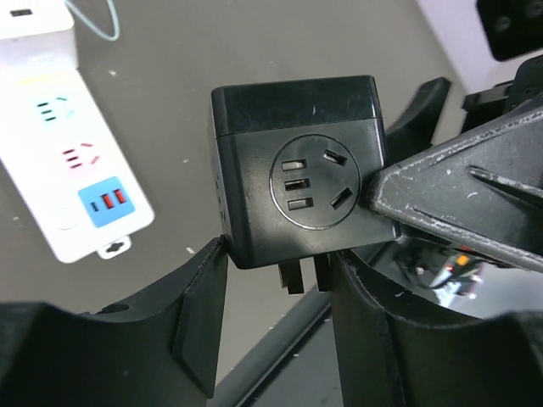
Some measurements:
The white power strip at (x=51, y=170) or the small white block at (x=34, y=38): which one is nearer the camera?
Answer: It's the small white block.
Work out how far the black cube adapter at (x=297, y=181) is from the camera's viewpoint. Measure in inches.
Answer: About 4.2 in.
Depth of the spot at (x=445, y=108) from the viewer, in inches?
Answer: Looks like 22.0 in.
